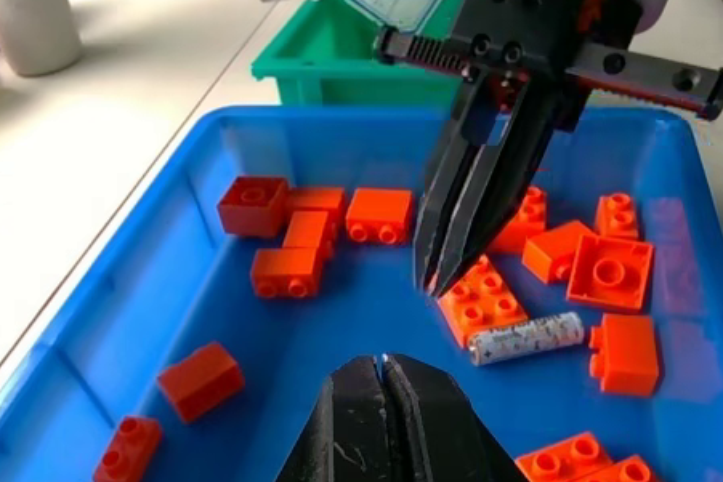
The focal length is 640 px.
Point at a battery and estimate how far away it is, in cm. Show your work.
Position in the image: (525, 338)
Edge pixels: (469, 350), (583, 326)
Size in the image = √((583 − 469)² + (350 − 326)²) = 116 px
True size ≈ 4.7 cm
Depth = focal length × true size ÷ size in the image = 640 × 4.7 ÷ 116 = 25.9 cm
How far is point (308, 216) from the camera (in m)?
0.312
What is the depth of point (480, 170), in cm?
20.0
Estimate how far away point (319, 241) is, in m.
0.298
